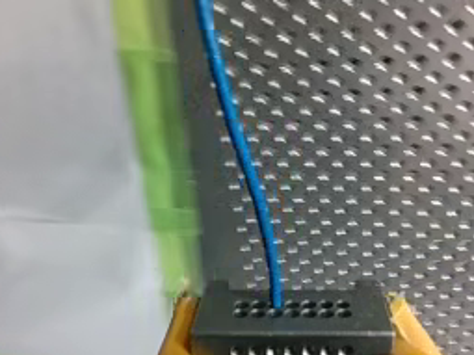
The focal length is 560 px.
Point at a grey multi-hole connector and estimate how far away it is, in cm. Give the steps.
Position in the image: (320, 337)
Opposite edges: (192, 328), (391, 328)
Size in the image = 391 - 192 = 199 px
Physical size ≈ 4.4 cm
Depth = focal length × physical size / size in the image = 560 × 4.4 / 199 = 12.4 cm
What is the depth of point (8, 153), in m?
0.464
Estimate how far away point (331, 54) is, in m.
0.351
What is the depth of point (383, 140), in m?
0.378
